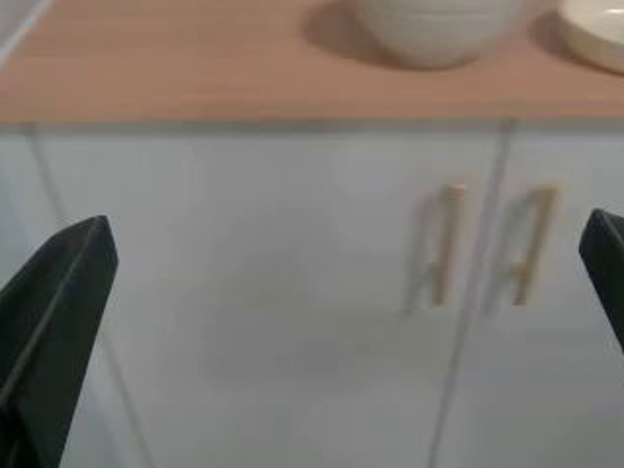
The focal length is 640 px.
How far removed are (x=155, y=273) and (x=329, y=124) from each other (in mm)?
236

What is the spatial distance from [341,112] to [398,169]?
0.269 feet

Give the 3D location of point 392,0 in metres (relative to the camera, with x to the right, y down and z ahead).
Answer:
(0.058, -0.170, 0.473)

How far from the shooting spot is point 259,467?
0.899 m

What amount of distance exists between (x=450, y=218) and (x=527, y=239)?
85mm

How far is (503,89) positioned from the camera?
1.628ft

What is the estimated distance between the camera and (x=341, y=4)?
63.2 cm

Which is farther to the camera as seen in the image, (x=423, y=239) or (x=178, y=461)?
(x=178, y=461)

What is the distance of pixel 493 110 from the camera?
0.483 meters

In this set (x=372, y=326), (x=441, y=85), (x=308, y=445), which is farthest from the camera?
(x=308, y=445)

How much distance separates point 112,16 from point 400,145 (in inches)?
11.48

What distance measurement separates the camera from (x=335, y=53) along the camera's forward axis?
53.8 centimetres

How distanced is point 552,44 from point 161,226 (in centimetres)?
38.4

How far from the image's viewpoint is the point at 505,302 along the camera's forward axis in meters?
0.654

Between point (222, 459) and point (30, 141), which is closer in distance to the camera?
point (30, 141)

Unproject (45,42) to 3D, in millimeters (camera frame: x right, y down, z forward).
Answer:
(-224, -161, 537)

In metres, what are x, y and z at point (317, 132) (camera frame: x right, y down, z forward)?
(0.004, -0.080, 0.510)

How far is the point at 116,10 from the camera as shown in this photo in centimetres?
60.1

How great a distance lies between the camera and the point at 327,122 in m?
0.503

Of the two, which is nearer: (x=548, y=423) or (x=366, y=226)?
(x=366, y=226)

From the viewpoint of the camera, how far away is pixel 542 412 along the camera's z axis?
800 mm

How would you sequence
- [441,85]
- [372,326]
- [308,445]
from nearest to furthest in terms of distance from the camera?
[441,85], [372,326], [308,445]

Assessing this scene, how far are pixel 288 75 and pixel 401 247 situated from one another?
19.6 centimetres
